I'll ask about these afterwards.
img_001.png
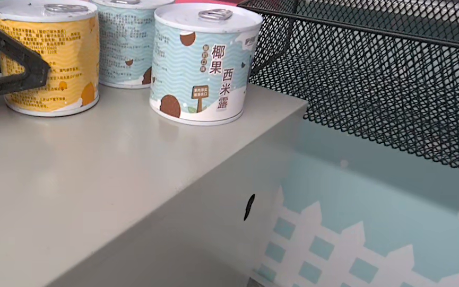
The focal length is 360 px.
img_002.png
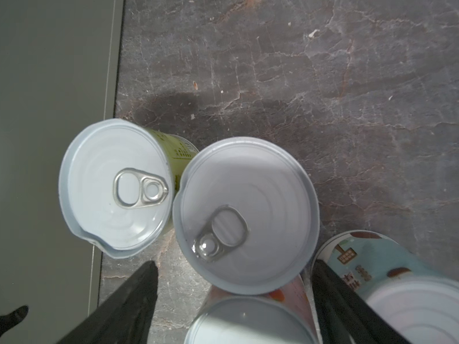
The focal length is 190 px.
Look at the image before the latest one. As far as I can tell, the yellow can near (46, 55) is 8.7 inches from the camera.
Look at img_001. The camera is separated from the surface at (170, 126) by 10.2 inches.
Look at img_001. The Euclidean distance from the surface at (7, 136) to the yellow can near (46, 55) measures 2.2 inches.
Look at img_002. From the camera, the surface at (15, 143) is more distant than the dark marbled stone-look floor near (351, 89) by 2.3 inches.
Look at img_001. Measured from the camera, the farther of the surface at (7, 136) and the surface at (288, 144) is the surface at (288, 144).
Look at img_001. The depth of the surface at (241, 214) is 11.9 inches.
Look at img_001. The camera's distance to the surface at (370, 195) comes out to 21.7 inches.
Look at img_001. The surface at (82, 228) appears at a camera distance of 6.0 inches.
